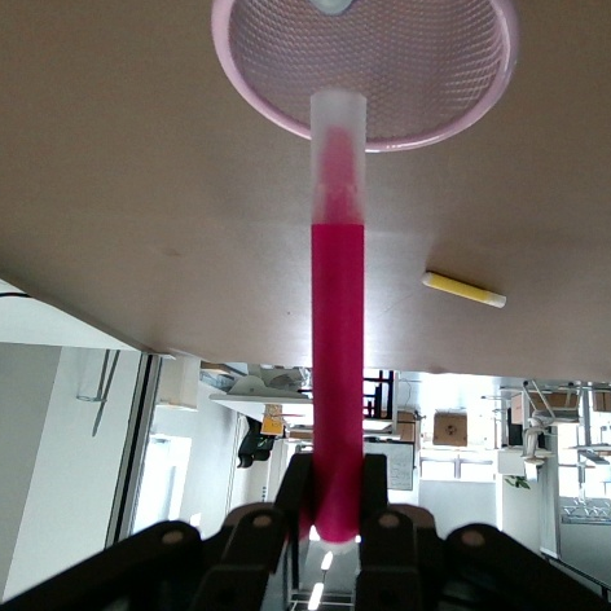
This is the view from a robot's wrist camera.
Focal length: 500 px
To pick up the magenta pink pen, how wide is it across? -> 1.3 cm.
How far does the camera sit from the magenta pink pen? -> 13.4 cm.
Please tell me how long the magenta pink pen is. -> 12.1 cm.
